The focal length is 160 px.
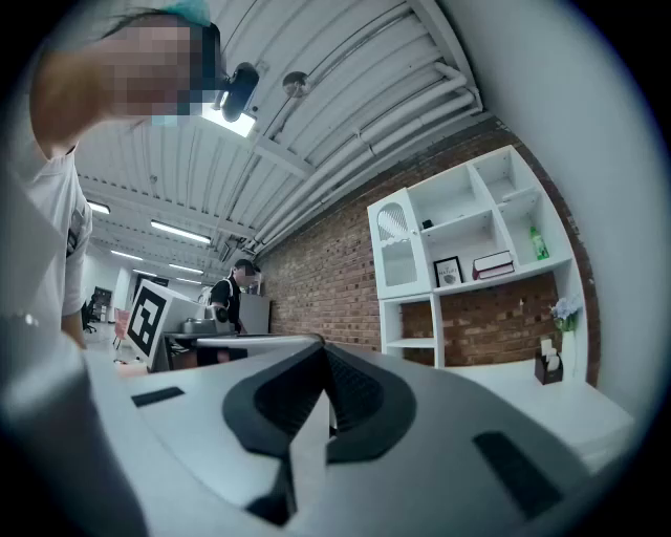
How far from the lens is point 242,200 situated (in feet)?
7.49

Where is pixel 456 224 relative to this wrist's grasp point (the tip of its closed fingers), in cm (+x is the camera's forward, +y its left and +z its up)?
(56.5, -67.2, 27.7)

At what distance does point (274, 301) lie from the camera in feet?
8.25

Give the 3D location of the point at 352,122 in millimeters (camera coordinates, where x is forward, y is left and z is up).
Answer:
(1222, -246, 1437)

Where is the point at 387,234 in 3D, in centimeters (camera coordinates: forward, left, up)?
(92.4, -36.4, 20.7)

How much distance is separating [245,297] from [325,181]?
194.2 cm

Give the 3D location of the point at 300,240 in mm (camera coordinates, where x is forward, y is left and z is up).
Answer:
(2311, 407, 409)

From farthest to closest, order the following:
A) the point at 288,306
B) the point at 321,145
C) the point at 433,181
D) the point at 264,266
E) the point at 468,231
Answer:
1. the point at 264,266
2. the point at 288,306
3. the point at 321,145
4. the point at 433,181
5. the point at 468,231

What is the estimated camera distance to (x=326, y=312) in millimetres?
1609

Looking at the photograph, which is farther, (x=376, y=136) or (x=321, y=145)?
(x=321, y=145)

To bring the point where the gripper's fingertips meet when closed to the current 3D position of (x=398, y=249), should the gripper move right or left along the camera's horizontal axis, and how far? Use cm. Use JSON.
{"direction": "right", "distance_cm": 41.0}

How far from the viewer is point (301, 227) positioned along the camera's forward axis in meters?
2.39

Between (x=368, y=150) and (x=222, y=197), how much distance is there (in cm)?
224.4

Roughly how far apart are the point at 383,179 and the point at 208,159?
210.3cm

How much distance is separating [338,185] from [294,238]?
1.14m

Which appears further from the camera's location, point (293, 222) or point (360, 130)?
point (293, 222)

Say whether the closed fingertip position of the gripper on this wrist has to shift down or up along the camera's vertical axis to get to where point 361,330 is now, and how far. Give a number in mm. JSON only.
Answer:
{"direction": "down", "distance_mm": 476}

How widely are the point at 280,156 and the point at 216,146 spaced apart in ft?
2.73

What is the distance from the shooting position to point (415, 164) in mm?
1174

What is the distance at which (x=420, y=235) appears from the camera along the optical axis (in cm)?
77.4

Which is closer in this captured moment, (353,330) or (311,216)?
(353,330)

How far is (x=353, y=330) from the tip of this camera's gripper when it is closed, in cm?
133.3

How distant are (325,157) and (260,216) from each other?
1.63 metres

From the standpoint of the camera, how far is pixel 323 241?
189.8cm

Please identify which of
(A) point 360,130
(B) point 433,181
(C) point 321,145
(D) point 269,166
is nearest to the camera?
(B) point 433,181

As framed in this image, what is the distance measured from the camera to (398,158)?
128.7 cm

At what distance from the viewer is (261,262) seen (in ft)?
10.95
